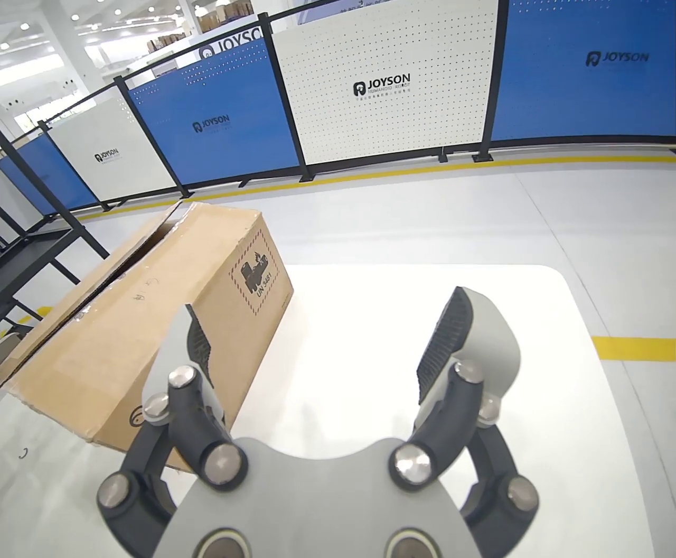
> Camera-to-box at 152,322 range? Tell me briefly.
Around 0.8 ft.
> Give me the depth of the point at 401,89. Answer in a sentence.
The point at 401,89 sits about 6.0 ft away.
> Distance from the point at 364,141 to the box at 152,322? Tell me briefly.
Close to 7.6 ft.
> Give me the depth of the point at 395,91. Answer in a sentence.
I'd say 6.1 ft.
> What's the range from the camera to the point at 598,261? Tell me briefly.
3.7 ft or so.
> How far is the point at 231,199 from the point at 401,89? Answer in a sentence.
It's about 5.9 ft.
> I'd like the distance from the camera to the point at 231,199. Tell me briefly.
8.3 ft.
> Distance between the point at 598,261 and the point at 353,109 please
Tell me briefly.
Around 6.2 ft.
